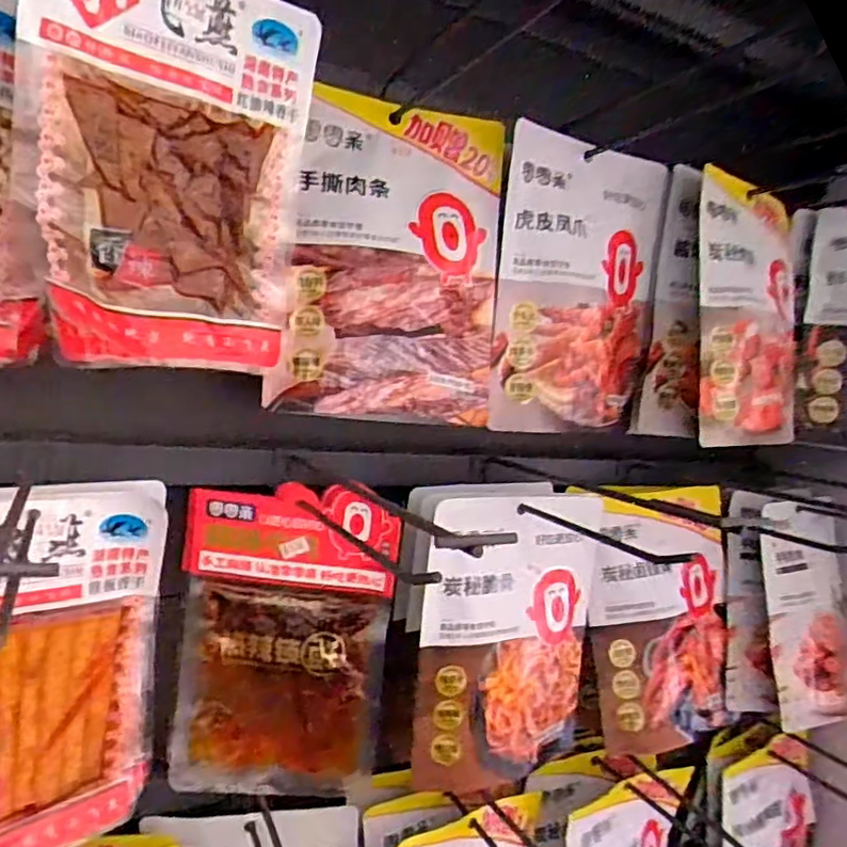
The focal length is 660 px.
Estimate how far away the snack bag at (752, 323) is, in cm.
61.6
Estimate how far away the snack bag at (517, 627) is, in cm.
57.7
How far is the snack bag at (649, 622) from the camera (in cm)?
66.6
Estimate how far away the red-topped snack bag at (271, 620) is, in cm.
52.0
